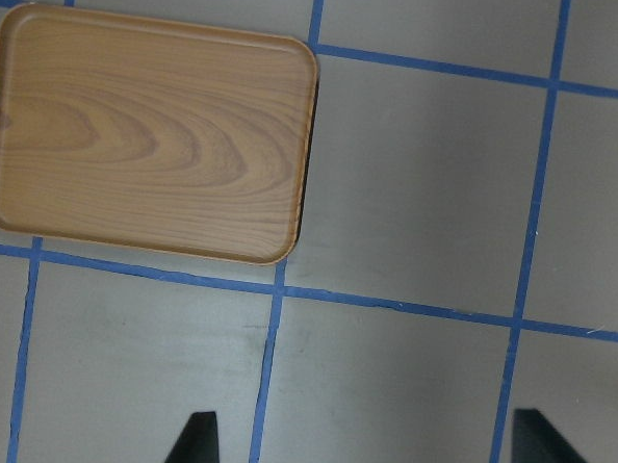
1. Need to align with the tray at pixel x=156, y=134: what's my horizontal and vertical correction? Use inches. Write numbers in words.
seven inches left / five inches up
